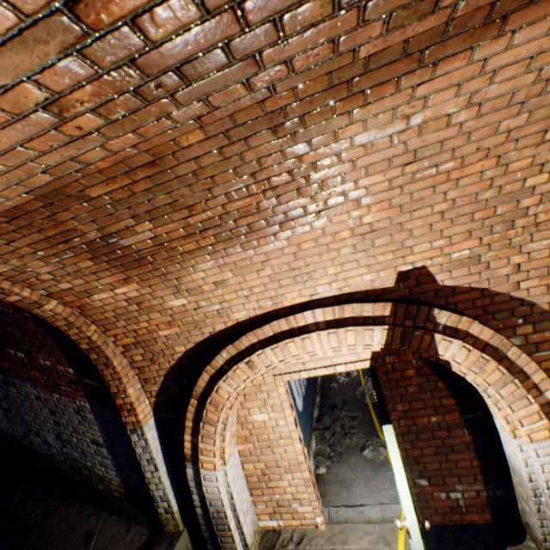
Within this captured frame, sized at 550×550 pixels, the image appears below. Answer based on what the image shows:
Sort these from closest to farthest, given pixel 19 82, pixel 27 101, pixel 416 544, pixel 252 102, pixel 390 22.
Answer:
pixel 19 82, pixel 27 101, pixel 390 22, pixel 252 102, pixel 416 544

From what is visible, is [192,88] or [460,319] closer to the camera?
[192,88]

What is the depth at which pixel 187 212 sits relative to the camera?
1.99 m

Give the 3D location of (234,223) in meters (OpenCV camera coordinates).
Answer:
(-0.32, -0.40, 2.16)

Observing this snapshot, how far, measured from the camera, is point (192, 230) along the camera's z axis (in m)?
2.18

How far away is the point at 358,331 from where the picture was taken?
2.67m

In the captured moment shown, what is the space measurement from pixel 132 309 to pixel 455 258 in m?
3.28

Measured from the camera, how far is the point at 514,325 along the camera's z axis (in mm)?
2645

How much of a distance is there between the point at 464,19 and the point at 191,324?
3.10 m

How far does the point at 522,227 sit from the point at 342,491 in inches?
164

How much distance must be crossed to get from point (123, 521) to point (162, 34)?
5679mm

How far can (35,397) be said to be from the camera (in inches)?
164

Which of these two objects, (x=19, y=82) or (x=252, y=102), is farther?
(x=252, y=102)

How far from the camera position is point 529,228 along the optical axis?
7.43 feet

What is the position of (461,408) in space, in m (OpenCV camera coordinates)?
(2.08, 1.49, 3.06)

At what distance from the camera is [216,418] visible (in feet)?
10.3

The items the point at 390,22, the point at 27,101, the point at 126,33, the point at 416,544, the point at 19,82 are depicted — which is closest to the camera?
the point at 126,33

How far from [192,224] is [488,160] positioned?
212 cm

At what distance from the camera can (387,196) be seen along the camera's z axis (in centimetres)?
204

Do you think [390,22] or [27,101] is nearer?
[27,101]

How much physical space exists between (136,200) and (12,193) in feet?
2.02

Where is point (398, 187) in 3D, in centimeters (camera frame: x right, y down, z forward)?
(89, -63, 199)

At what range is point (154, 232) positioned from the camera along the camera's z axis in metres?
2.14
